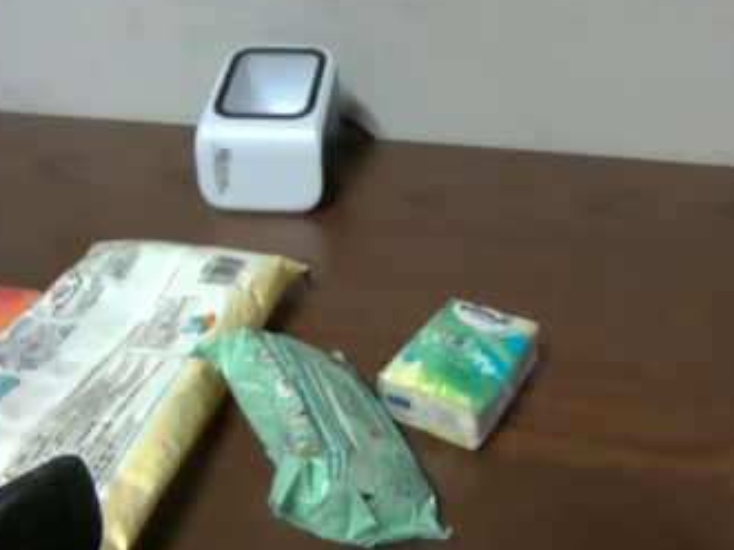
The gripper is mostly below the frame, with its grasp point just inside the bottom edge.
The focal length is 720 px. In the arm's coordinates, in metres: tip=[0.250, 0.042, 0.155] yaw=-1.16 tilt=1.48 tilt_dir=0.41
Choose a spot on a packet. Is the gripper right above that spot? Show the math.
Packet: at (353, 493)
Going straight down, the gripper lands: below the image
Error right in the image ≈ -0.039 m
Error up in the image ≈ 0.115 m
Image right, in the arm's axes = (cos(yaw), sin(yaw)) = (cos(-1.16), sin(-1.16)) = (0.399, -0.917)
Image up, in the arm's axes = (-sin(yaw), cos(yaw)) = (0.917, 0.399)
Move = error right × image right + error up × image up = -0.039 × (0.399, -0.917) + 0.115 × (0.917, 0.399) = (0.090, 0.082) m
Target = tip + move = (0.250, 0.042) + (0.090, 0.082) = (0.340, 0.124) m
Length of the move = √(0.090² + 0.082²) = 0.122 m
Lined up (within 0.02 m)? 0.122 ≥ 0.02, so no
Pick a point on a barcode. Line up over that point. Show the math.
Barcode: at (220, 273)
Going straight down, the gripper lands: below the image
Error right in the image ≈ -0.126 m
Error up in the image ≈ 0.254 m
Image right, in the arm's axes = (cos(yaw), sin(yaw)) = (cos(-1.16), sin(-1.16)) = (0.399, -0.917)
Image up, in the arm's axes = (-sin(yaw), cos(yaw)) = (0.917, 0.399)
Move = error right × image right + error up × image up = -0.126 × (0.399, -0.917) + 0.254 × (0.917, 0.399) = (0.183, 0.217) m
Target = tip + move = (0.250, 0.042) + (0.183, 0.217) = (0.433, 0.259) m
Length of the move = √(0.183² + 0.217²) = 0.284 m
Lined up already (within 0.02 m)? 0.284 ≥ 0.02, so no
